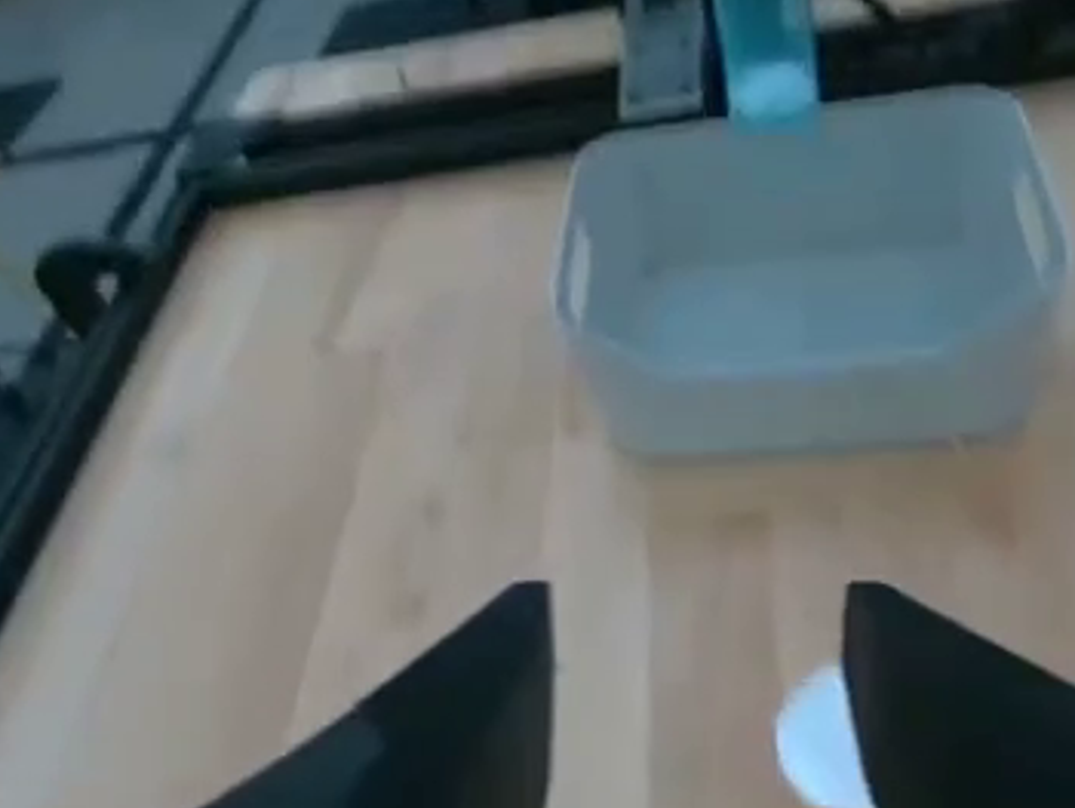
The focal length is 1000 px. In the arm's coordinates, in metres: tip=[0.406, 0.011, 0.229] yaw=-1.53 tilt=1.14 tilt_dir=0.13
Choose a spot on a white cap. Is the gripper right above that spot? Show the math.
White cap: at (821, 760)
Going straight down, the gripper lands: below the image
Error right in the image ≈ 0.014 m
Error up in the image ≈ 0.067 m
Image right, in the arm's axes = (cos(yaw), sin(yaw)) = (cos(-1.53), sin(-1.53)) = (0.041, -0.999)
Image up, in the arm's axes = (-sin(yaw), cos(yaw)) = (0.999, 0.041)
Move = error right × image right + error up × image up = 0.014 × (0.041, -0.999) + 0.067 × (0.999, 0.041) = (0.068, -0.011) m
New position = tip + move = (0.406, 0.011) + (0.068, -0.011) = (0.474, 0.000) m
Distance to move = √(0.068² + (-0.011)²) = 0.069 m
Lined up (within 0.02 m)? 0.069 ≥ 0.02, so no
